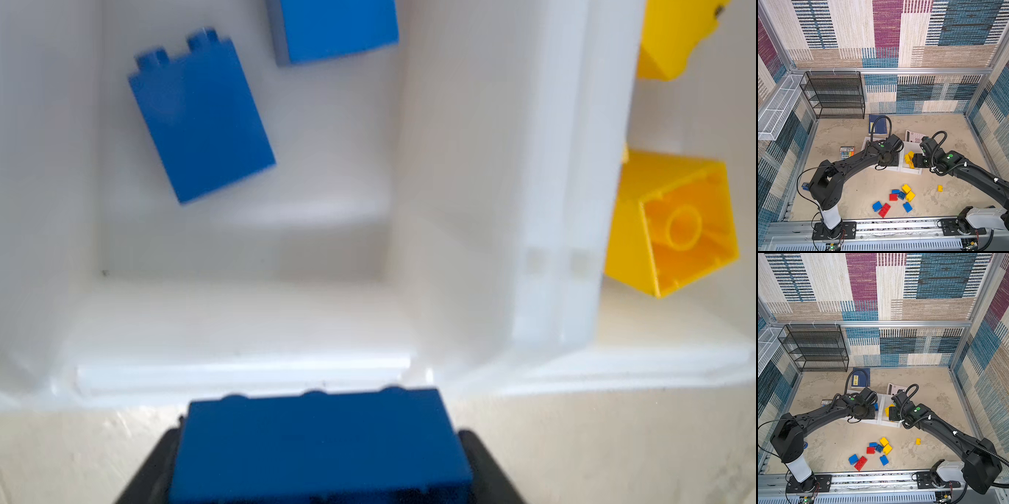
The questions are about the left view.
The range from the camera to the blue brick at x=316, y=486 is 7.6 cm.
